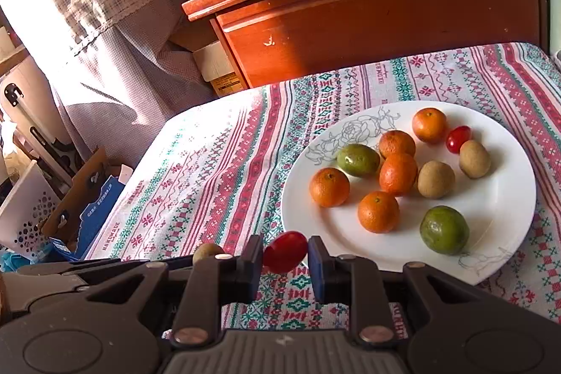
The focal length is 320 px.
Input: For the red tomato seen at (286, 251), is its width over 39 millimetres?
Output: Nope
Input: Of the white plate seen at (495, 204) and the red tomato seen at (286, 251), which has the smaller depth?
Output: red tomato
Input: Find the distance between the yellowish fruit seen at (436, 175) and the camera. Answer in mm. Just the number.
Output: 202
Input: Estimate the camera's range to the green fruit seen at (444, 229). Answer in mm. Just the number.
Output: 168
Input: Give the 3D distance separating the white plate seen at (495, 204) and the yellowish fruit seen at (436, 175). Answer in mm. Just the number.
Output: 51
